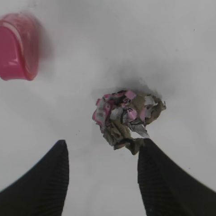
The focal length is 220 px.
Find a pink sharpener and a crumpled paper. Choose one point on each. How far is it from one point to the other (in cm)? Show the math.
Pink sharpener: at (14, 46), depth ≈ 12.0 cm
Crumpled paper: at (127, 117), depth ≈ 15.7 cm
Gap in the image plane ≈ 7.7 cm
Depth gap = 15.7 - 12.0 = 3.7 cm
Total distance = √(gap in the image plane² + depth gap²) = √(7.7² + 3.7²) = 8.5 cm
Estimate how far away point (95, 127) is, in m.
0.18
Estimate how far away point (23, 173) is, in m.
0.20
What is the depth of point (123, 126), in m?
0.15
